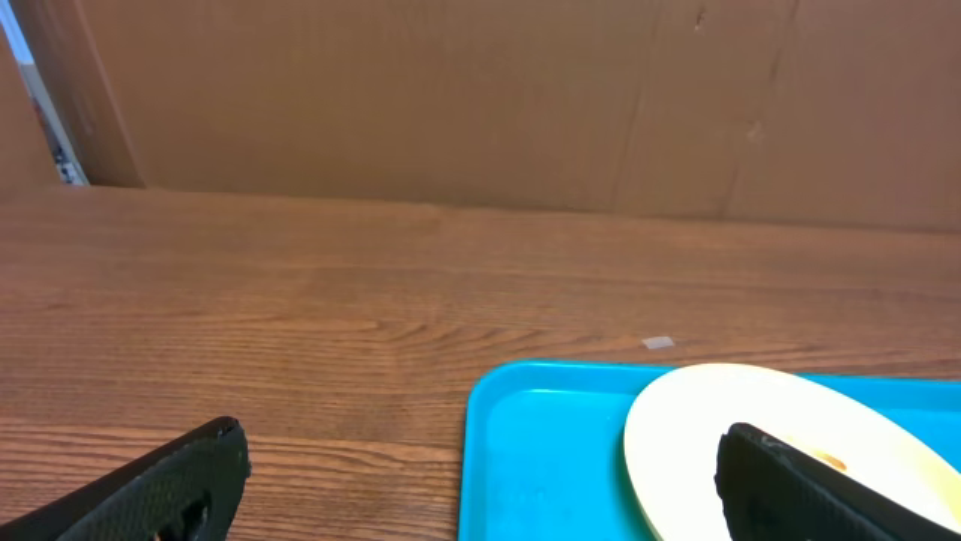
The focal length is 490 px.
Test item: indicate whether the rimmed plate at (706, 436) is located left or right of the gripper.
Right.
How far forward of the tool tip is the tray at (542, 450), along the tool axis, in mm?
150 millimeters.
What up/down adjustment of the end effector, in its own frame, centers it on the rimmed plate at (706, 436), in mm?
Down by 160 millimeters.
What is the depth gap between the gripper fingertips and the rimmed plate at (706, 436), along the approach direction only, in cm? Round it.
16 centimeters.
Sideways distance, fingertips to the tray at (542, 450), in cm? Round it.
Right by 4 centimeters.
